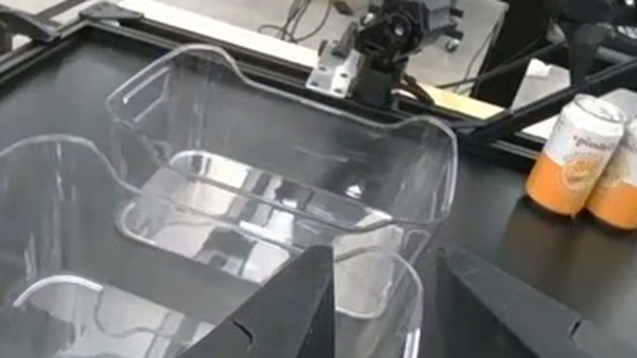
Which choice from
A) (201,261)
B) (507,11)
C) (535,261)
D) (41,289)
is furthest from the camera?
(507,11)

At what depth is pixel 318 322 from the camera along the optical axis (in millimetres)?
80

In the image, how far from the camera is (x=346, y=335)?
0.435 m

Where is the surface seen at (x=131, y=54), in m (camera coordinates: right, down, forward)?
(-0.234, -0.156, 0.749)

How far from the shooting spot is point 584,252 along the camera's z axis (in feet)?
1.969

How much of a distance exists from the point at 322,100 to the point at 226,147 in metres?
0.163

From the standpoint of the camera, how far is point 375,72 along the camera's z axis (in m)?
0.702

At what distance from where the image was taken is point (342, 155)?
0.662 meters

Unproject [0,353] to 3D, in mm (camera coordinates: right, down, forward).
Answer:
(-191, 105, 364)

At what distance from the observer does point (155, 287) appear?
0.433m

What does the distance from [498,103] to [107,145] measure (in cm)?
70.6

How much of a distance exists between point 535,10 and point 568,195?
0.595 meters

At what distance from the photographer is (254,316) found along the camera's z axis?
0.077 metres

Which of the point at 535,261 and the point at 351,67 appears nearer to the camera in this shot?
the point at 535,261

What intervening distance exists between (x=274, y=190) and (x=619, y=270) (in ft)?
1.164

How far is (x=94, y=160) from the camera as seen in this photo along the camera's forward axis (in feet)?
1.282

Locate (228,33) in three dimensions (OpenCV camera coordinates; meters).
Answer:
(-0.131, -0.211, 0.868)

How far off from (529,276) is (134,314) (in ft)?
1.143

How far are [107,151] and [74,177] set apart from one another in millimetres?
174

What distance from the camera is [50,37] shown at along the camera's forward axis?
0.676 metres

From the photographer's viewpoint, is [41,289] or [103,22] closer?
[41,289]

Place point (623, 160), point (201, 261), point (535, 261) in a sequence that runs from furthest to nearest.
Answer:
point (623, 160), point (535, 261), point (201, 261)

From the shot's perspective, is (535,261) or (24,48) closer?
(535,261)
